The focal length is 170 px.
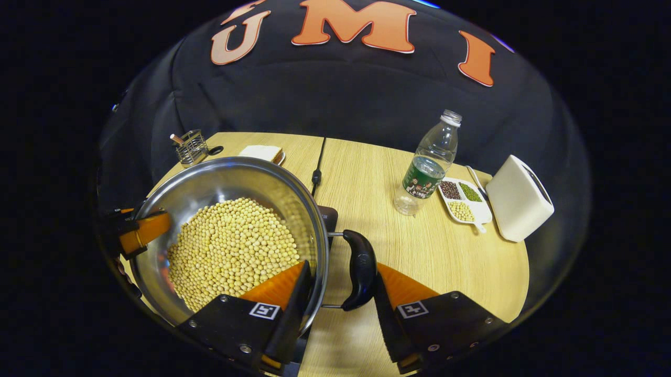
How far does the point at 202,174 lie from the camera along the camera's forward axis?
175 mm

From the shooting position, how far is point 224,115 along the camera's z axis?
0.48 m

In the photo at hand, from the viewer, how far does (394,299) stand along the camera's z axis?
7.4cm

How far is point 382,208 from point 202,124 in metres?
0.80

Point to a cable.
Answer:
[317,172]

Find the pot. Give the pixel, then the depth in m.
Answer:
(226,173), 0.189 m

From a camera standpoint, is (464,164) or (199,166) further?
(464,164)

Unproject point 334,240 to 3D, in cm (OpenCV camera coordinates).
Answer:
(-0.3, 8.5, 25.3)

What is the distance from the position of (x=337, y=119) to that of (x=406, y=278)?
1.754 ft

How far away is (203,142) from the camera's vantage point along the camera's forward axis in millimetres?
331

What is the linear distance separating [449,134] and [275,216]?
26.6 cm

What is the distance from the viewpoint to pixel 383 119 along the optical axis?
0.48m

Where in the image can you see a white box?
(516, 198)

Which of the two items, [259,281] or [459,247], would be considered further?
[459,247]

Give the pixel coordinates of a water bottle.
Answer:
[430, 167]

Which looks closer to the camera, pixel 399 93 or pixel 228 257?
pixel 228 257

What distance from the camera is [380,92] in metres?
0.41

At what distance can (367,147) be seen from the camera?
48.9 cm

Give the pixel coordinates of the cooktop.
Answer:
(328, 214)

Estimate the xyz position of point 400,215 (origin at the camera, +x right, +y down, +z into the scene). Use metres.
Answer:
(0.123, 0.051, 0.302)

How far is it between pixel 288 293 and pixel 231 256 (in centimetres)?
11.8

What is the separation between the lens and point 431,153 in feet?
0.68
